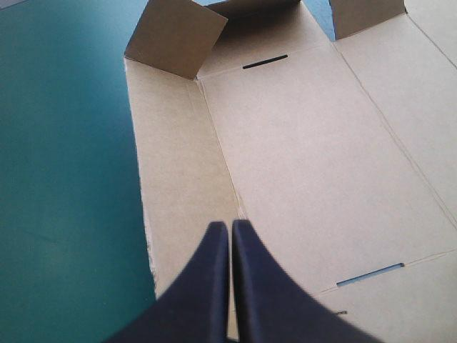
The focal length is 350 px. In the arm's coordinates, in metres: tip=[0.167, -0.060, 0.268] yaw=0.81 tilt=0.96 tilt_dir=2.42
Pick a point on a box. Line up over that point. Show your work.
Box: at (273, 128)
Going straight down, the gripper lands at: (244, 332)
Offset right in the image ~ 0.042 m
Offset up in the image ~ 0.196 m
Image right, in the arm's axes = (cos(yaw), sin(yaw)) = (cos(0.81), sin(0.81)) = (0.689, 0.724)
Image up, in the arm's axes = (-sin(yaw), cos(yaw)) = (-0.724, 0.689)
Move = offset right * image right + offset up * image up = 0.042 * (0.689, 0.724) + 0.196 * (-0.724, 0.689) = (-0.113, 0.165) m
Target = tip + move = (0.167, -0.060) + (-0.113, 0.165) = (0.054, 0.105) m
Length of the move = sqrt((-0.113)**2 + 0.165**2) = 0.200 m
Lined up already (within 0.02 m)? 0.200 >= 0.02, so no
